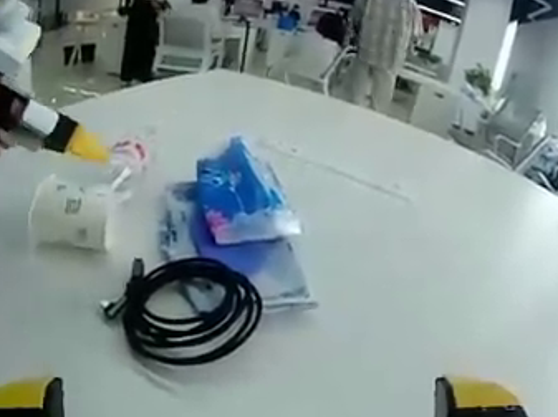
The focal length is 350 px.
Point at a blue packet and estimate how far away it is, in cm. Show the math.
Location: (239, 196)
Edges: (204, 218), (277, 179)
Size in pixels = sqrt((277 - 204)**2 + (218 - 179)**2) = 83 px
Actual size ~ 9.1 cm
Depth = focal length * actual size / size in pixels = 350 * 9.1 / 83 = 38.4 cm
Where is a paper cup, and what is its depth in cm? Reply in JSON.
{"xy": [70, 214], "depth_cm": 29.9}
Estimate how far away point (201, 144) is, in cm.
58.9
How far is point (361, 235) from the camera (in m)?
0.431
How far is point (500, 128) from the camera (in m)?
2.177
